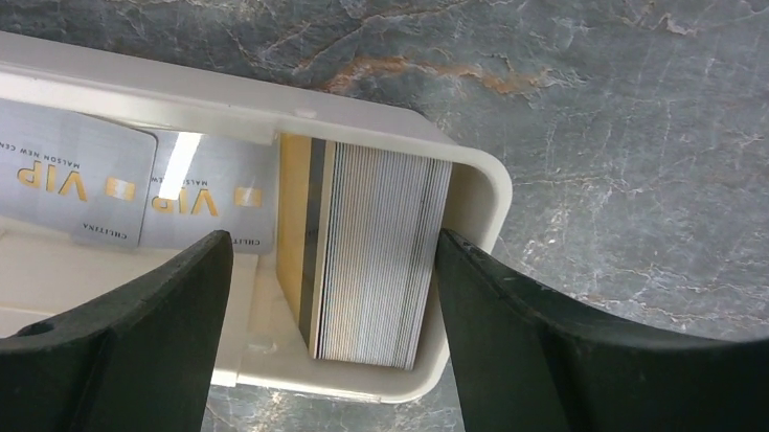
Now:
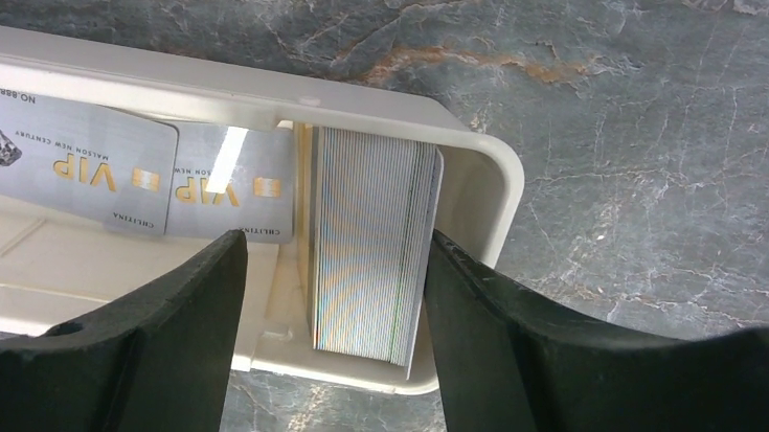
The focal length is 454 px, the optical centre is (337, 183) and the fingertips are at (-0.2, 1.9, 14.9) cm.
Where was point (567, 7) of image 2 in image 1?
[520, 22]
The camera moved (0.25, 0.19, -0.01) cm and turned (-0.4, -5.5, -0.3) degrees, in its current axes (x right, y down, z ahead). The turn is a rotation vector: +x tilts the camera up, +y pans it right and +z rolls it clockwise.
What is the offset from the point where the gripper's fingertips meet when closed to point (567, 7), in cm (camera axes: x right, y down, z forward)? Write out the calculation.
In image 1: (520, 22)
Lens distortion: small
Corrected for the turn = (520, 22) rotated by (0.4, 5.5, 0.3) degrees = (574, 12)
Parallax in x = 574 - 567 = 7 px, too small to triangulate
Estimated depth ≈ 16.0 cm
Right of the camera = (x - centre x) * depth / focal length = (567 - 337) * 16.0 / 454 = 8.1 cm
Down from the camera = (y - centre y) * depth / focal length = (7 - 183) * 16.0 / 454 = -6.2 cm
From the fingertips = (right, down, depth) - fingertips = (8.1, -6.2, 16.0) - (-0.2, 1.9, 14.9) = (8.3, -8.1, 1.1) cm
If I closed now, would that point be between the fingertips? no
